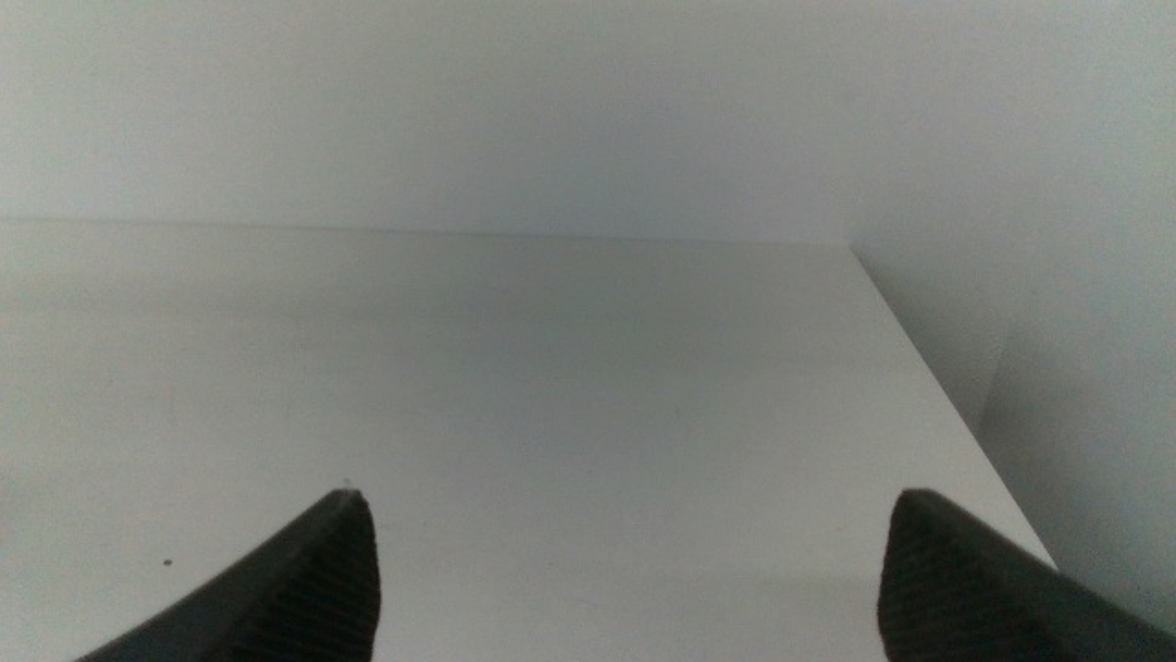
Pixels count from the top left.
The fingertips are 16.0 centimeters off the tabletop.
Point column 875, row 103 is 11.3 centimeters above the tabletop.
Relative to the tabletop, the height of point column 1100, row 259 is 2.9 centimeters.
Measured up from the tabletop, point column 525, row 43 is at 14.5 centimeters.
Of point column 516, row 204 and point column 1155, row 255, point column 1155, row 255 is higher.
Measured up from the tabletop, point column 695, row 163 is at 6.5 centimeters.
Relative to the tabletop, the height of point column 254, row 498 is 0.0 centimeters.
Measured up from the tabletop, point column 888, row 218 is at 2.6 centimeters.
